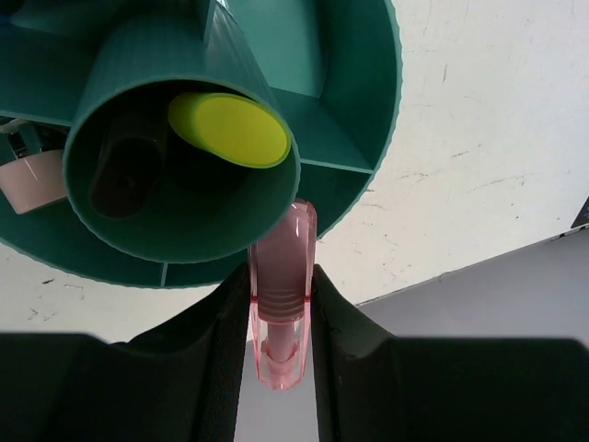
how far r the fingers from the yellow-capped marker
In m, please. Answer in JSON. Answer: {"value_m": 0.077}
